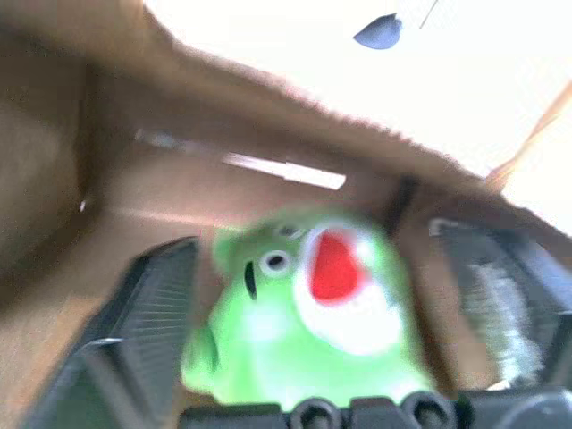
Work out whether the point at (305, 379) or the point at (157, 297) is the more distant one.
The more distant is the point at (305, 379).

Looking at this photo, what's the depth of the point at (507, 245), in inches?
I'd say 3 inches.

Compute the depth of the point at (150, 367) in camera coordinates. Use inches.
Depth: 3 inches.

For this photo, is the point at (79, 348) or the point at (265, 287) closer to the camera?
It looks like the point at (79, 348) is nearer.

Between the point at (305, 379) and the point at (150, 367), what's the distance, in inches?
Estimated: 3 inches.

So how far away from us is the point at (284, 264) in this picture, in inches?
Looks like 6 inches.

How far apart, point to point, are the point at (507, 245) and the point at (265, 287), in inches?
Roughly 4 inches in a straight line.

